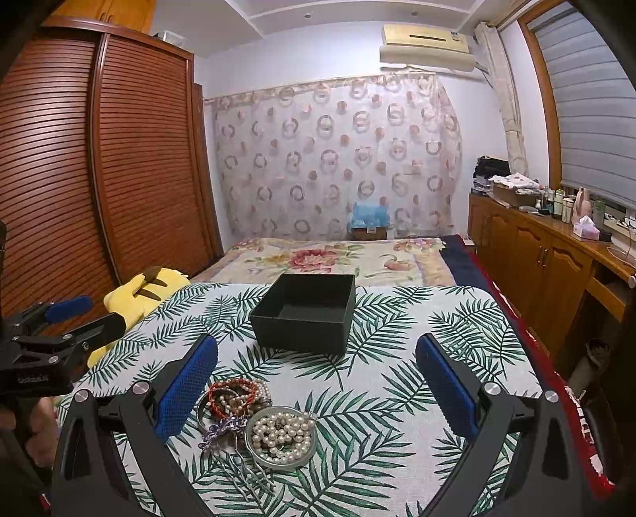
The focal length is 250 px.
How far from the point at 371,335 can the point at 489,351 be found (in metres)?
0.175

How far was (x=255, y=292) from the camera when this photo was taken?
1.582ft

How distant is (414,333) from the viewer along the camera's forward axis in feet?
1.067

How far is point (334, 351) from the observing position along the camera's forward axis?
0.305 metres

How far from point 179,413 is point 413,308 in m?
0.374

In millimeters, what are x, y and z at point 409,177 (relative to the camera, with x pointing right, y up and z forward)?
(816, 800, 1943)

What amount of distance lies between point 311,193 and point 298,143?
48.0cm

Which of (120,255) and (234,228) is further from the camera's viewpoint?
(234,228)

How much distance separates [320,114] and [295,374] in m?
2.165

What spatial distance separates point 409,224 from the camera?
2090 millimetres

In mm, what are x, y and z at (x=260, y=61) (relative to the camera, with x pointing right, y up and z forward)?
(-541, 2002, 1696)

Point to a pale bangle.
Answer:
[282,436]

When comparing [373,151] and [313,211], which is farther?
[313,211]

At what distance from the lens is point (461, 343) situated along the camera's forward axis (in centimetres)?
28.6

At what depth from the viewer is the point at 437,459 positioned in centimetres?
15.4

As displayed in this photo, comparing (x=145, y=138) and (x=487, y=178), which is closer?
(x=145, y=138)

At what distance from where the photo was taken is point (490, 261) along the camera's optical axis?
1581 mm

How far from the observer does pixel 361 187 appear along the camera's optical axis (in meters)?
2.083
